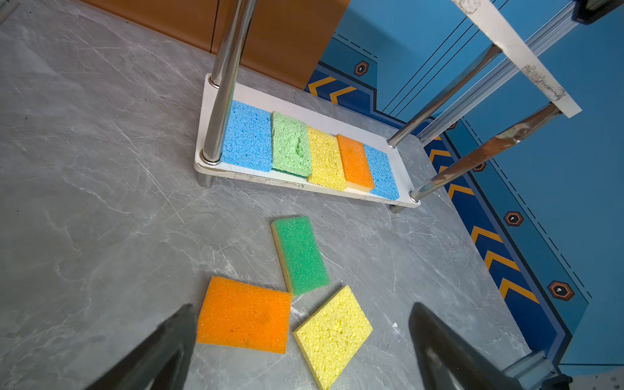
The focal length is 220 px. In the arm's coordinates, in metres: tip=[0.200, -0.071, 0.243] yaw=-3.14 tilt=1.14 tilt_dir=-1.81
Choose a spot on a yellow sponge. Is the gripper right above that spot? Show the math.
Yellow sponge: at (332, 333)
Spot straight below the gripper: (213, 344)
Gap right in the picture ≈ 0.168 m
Gap up in the picture ≈ 0.015 m
Picture right, in the arm's axes = (cos(yaw), sin(yaw)) = (cos(-3.14), sin(-3.14)) = (-1.000, -0.002)
Picture up, in the arm's axes = (-sin(yaw), cos(yaw)) = (0.002, -1.000)
Move = gap right × picture right + gap up × picture up = 0.168 × (-1.000, -0.002) + 0.015 × (0.002, -1.000) = (-0.168, -0.015) m
Target = tip + move = (0.200, -0.071) + (-0.168, -0.015) = (0.032, -0.086) m
Distance to move = √((-0.168)² + (-0.015)²) = 0.169 m
Lined up (within 0.02 m)? 0.169 ≥ 0.02, so no
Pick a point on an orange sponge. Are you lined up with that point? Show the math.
Orange sponge: at (245, 312)
Spot straight below the gripper: (213, 344)
Gap right in the picture ≈ 0.032 m
Gap up in the picture ≈ 0.033 m
Picture right, in the arm's axes = (cos(yaw), sin(yaw)) = (cos(-3.14), sin(-3.14)) = (-1.000, -0.002)
Picture up, in the arm's axes = (-sin(yaw), cos(yaw)) = (0.002, -1.000)
Move = gap right × picture right + gap up × picture up = 0.032 × (-1.000, -0.002) + 0.033 × (0.002, -1.000) = (-0.032, -0.033) m
Target = tip + move = (0.200, -0.071) + (-0.032, -0.033) = (0.168, -0.104) m
Distance to move = √((-0.032)² + (-0.033)²) = 0.046 m
Lined up (within 0.02 m)? 0.046 ≥ 0.02, so no
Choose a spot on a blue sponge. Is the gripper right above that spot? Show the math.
Blue sponge: at (248, 152)
Spot straight below the gripper: (213, 344)
Gap right in the picture ≈ -0.011 m, ignoring height (the point only appears right of the landing spot because of the viewpoint)
Gap up in the picture ≈ 0.225 m
Picture right, in the arm's axes = (cos(yaw), sin(yaw)) = (cos(-3.14), sin(-3.14)) = (-1.000, -0.002)
Picture up, in the arm's axes = (-sin(yaw), cos(yaw)) = (0.002, -1.000)
Move = gap right × picture right + gap up × picture up = -0.011 × (-1.000, -0.002) + 0.225 × (0.002, -1.000) = (0.011, -0.225) m
Target = tip + move = (0.200, -0.071) + (0.011, -0.225) = (0.211, -0.296) m
Distance to move = √(0.011² + (-0.225)²) = 0.225 m
Lined up (within 0.02 m)? 0.225 ≥ 0.02, so no
